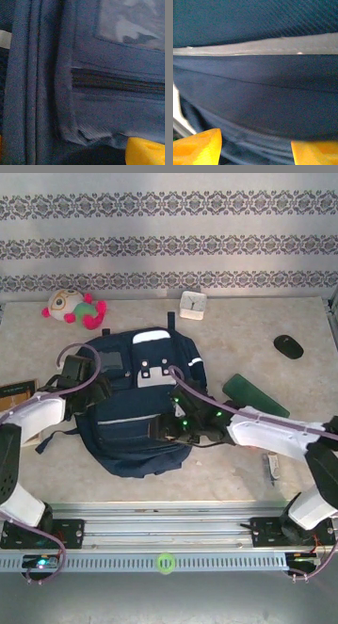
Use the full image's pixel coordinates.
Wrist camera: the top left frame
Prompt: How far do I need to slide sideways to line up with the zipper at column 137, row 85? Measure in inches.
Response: 1.7 in right

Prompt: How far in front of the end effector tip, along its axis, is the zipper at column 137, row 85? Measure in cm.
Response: 2.7 cm

